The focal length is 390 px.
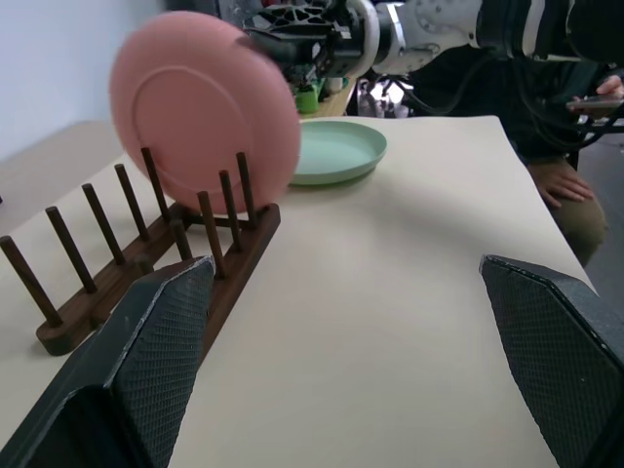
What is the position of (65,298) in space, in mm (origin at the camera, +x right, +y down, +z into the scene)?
(-215, 55, 331)

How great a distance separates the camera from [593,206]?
861 mm

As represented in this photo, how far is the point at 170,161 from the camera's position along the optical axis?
0.367 m

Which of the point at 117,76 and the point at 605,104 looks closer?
the point at 117,76

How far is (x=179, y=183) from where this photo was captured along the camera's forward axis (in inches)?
14.97

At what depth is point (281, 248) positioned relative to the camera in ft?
1.232

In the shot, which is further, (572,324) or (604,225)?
(604,225)

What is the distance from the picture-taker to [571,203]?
2.809 ft

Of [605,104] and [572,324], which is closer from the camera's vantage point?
[572,324]

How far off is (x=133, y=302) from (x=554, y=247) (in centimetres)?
37.7

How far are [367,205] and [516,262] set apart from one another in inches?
13.44

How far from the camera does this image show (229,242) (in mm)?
384

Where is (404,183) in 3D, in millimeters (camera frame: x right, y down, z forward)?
(111, -63, 468)

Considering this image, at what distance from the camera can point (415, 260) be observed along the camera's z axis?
0.344 m

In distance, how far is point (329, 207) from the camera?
0.433 metres

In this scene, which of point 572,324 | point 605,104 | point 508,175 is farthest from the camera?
point 605,104

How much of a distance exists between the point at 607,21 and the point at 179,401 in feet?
1.107

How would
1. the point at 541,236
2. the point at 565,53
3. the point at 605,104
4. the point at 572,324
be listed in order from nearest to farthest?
1. the point at 572,324
2. the point at 565,53
3. the point at 541,236
4. the point at 605,104

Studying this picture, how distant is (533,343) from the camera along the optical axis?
0.258 feet

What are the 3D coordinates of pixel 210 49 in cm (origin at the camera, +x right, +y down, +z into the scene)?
(-7.9, -14.4, 29.4)

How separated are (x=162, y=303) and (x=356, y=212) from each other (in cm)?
35.9

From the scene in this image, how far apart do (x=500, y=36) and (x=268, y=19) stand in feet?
0.645
